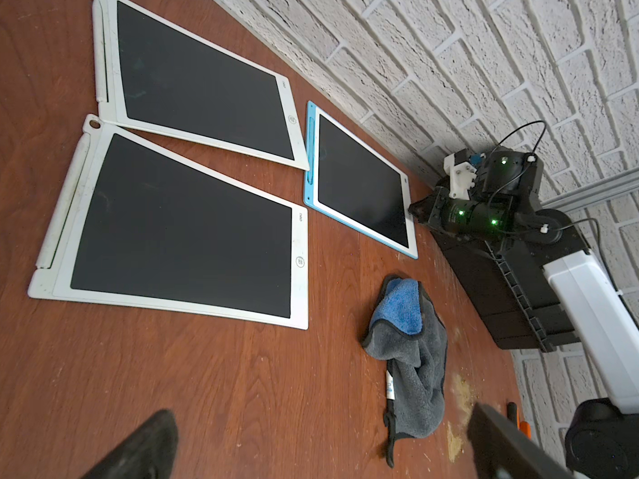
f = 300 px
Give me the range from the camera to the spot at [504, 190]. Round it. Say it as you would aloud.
Nineteen inches
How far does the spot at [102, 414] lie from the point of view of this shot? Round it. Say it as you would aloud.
Nine inches
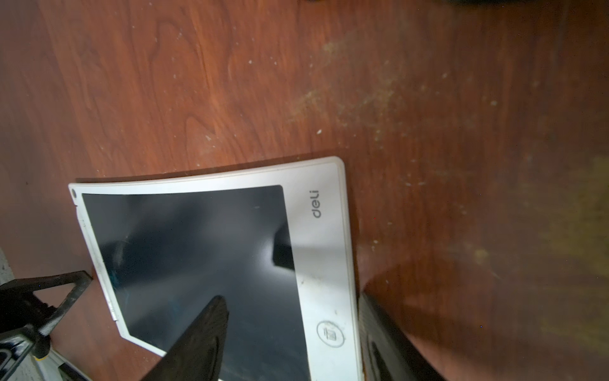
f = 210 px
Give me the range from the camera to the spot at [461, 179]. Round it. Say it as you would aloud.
Three inches
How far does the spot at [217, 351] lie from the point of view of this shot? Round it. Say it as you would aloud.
Three inches
